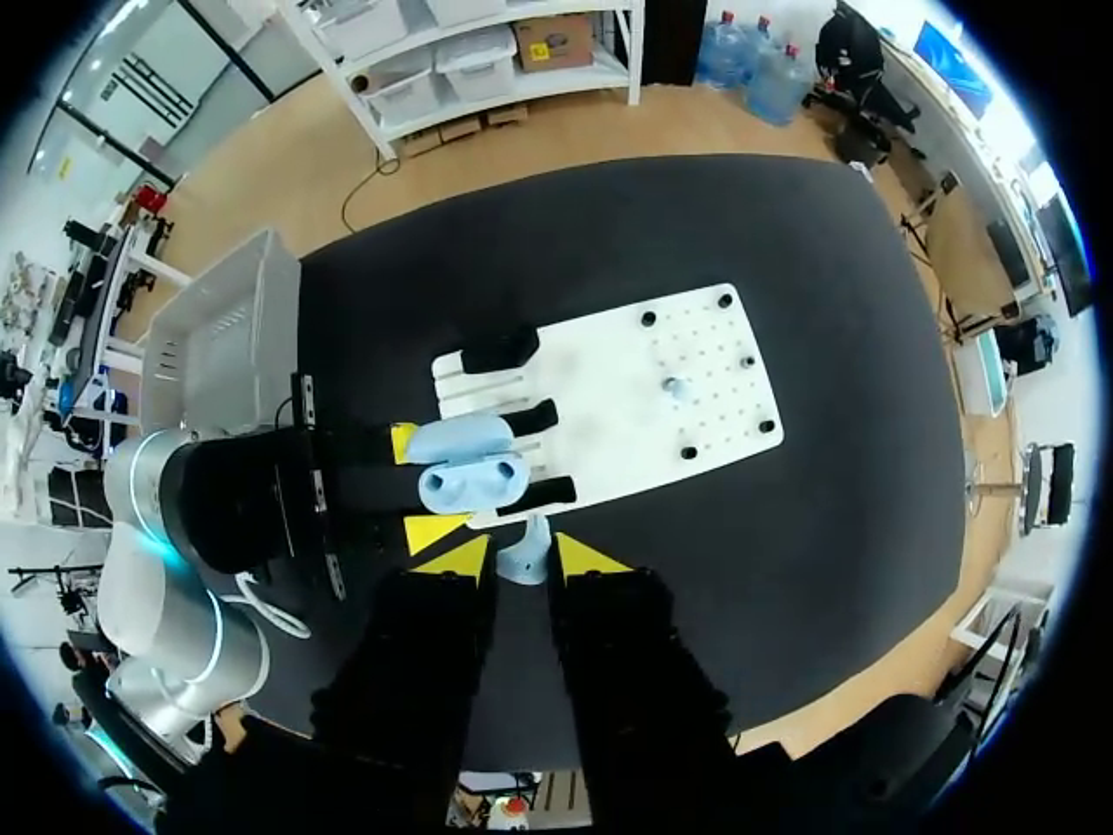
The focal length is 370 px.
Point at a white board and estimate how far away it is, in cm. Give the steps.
Pixel: (623, 434)
Edges: (582, 317), (632, 493)
Apparent span = √((632 − 582)² + (493 − 317)²) = 183 px
True span ≈ 15.7 cm
Depth = focal length × true span ÷ apparent span = 370 × 15.7 ÷ 183 = 31.7 cm
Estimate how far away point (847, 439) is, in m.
0.269
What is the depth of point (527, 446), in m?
0.308
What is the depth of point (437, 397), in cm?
33.2
